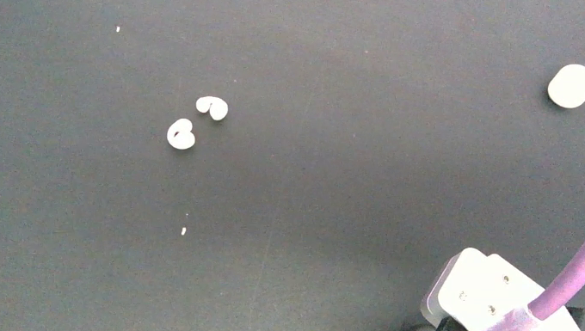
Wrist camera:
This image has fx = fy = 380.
1. Find the depth of the surface at column 398, row 255. A rough figure will do.
Roughly 322 millimetres from the viewpoint.
2. Find the depth of the surface at column 396, row 275. A rough figure will do.
Roughly 313 millimetres from the viewpoint.
3. Find the depth of the surface at column 50, row 162. A rough figure will do.
Roughly 302 millimetres from the viewpoint.
4. Find the depth of the surface at column 513, row 199. A rough figure will do.
Roughly 370 millimetres from the viewpoint.
5. Find the depth of the surface at column 140, row 211. A rough figure will do.
Roughly 298 millimetres from the viewpoint.
